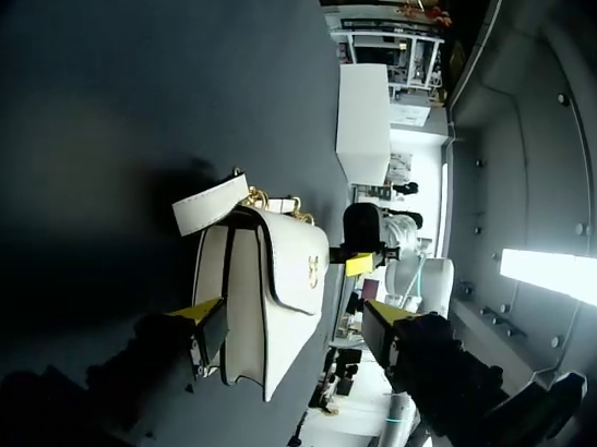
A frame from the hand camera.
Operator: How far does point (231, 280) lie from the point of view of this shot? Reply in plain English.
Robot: In this image, the depth of point (231, 280) is roughly 14 centimetres.
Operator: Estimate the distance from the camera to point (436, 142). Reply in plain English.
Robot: Point (436, 142) appears at a camera distance of 465 centimetres.
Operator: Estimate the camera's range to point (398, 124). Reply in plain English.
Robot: The camera's distance to point (398, 124) comes out to 450 centimetres.
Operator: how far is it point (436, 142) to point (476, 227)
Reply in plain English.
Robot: The 3D distance between point (436, 142) and point (476, 227) comes to 225 centimetres.
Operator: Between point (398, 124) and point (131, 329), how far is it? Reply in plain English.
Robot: Taking depth into account, point (131, 329) and point (398, 124) are 549 centimetres apart.
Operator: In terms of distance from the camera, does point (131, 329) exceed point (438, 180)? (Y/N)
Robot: N
